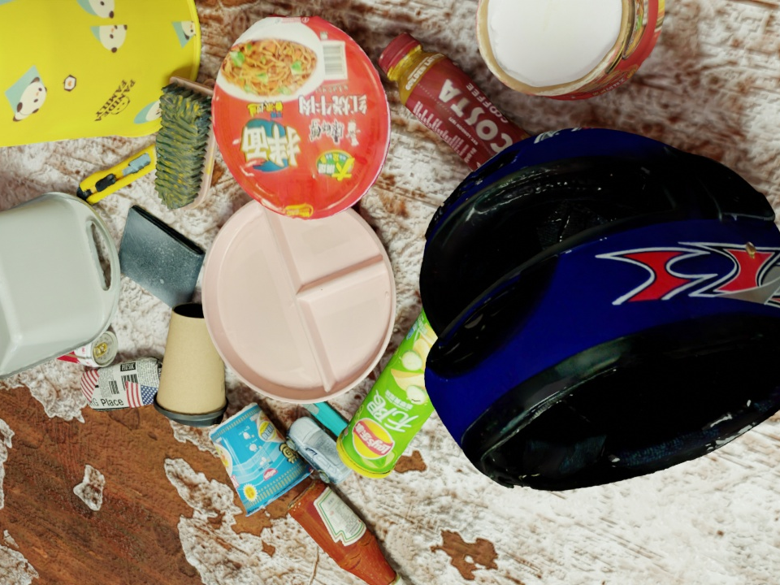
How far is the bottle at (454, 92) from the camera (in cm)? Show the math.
Edges: (388, 44), (499, 151)
Real span across the view ~ 13.8 cm
Span in the image = sqrt((499 - 388)**2 + (151 - 44)**2) = 154 px
Focal length ~ 750 px
Depth = focal length * real span / span in the image = 750 * 13.8 / 154 = 67.2 cm
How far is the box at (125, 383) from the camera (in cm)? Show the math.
Edges: (81, 388), (160, 371)
Real span across the view ~ 11.1 cm
Span in the image = sqrt((160 - 81)**2 + (388 - 371)**2) = 81 px
Depth = focal length * real span / span in the image = 750 * 11.1 / 81 = 102.8 cm
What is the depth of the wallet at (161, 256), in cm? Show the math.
Edges: (122, 236), (196, 286)
Real span across the view ~ 11.2 cm
Span in the image = sqrt((196 - 122)**2 + (286 - 236)**2) = 89 px
Depth = focal length * real span / span in the image = 750 * 11.2 / 89 = 94.4 cm
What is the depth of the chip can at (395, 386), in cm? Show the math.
Edges: (436, 336), (349, 468)
Real span across the view ~ 16.5 cm
Span in the image = sqrt((436 - 349)**2 + (468 - 336)**2) = 158 px
Depth = focal length * real span / span in the image = 750 * 16.5 / 158 = 78.3 cm
